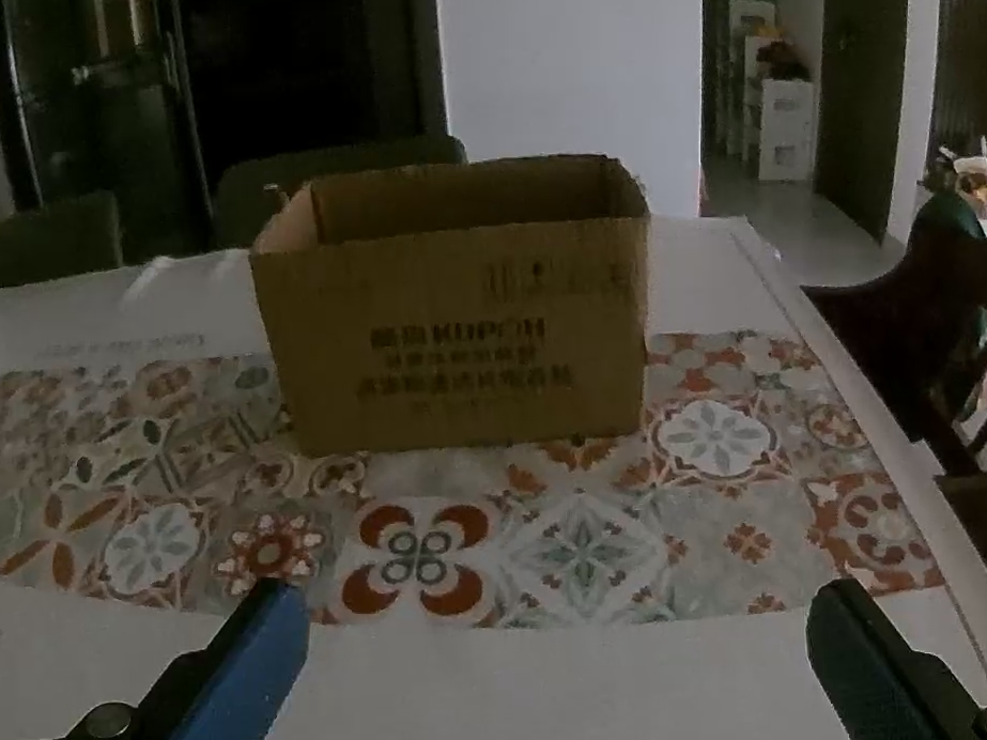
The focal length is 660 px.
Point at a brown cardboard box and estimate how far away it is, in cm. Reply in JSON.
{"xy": [432, 305], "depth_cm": 36.7}
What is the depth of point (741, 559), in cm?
33.9
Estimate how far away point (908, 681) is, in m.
0.07
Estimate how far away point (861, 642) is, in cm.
8.8
